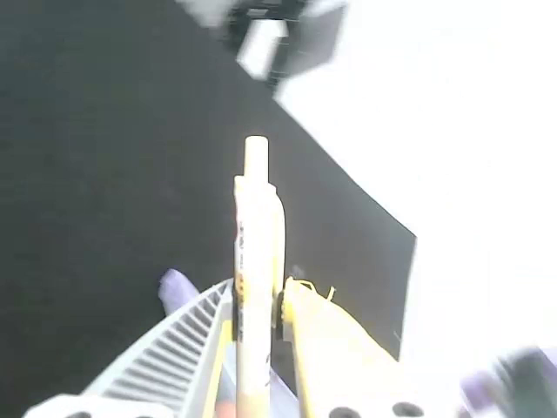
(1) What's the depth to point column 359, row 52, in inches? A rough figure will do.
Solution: It's 45 in away.
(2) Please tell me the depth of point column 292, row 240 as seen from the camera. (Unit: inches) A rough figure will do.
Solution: Roughly 19 in.
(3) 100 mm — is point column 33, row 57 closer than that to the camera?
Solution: No.
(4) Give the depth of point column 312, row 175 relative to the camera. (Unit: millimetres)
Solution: Somewhere near 525 mm.
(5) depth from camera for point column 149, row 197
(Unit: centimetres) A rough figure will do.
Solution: The depth is 35 cm.
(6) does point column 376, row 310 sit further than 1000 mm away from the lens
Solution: No.
